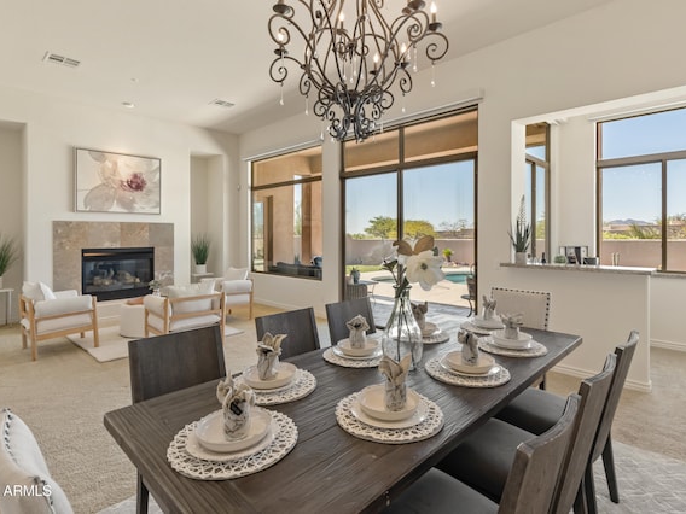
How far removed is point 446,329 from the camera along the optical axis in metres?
2.47

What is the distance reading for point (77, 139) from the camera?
5963mm

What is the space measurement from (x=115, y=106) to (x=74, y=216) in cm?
186

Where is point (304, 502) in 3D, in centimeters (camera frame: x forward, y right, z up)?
(89, -9, -58)

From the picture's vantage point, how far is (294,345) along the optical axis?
218 cm

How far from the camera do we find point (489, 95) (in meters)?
3.99

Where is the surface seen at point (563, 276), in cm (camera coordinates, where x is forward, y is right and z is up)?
(361, 215, -19)

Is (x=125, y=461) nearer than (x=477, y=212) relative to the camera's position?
Yes

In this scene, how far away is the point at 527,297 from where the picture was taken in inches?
105

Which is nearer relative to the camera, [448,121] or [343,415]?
[343,415]

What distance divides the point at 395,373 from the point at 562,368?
3197mm

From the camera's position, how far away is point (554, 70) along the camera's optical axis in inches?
139

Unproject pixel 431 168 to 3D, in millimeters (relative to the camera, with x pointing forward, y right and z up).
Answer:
(4784, 1137, 1134)

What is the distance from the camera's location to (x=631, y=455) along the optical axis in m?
2.27

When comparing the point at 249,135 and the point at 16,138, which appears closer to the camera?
the point at 16,138

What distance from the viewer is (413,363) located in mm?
1688

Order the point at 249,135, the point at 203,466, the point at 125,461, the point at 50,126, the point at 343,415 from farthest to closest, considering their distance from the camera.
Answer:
the point at 249,135 > the point at 50,126 > the point at 125,461 > the point at 343,415 > the point at 203,466

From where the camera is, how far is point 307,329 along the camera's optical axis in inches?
89.1

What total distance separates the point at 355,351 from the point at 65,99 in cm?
642

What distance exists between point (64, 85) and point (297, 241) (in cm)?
395

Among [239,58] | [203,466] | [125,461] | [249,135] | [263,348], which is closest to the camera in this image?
[203,466]

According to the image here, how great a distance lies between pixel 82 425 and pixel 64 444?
0.26 meters

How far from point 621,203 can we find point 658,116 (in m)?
1.10
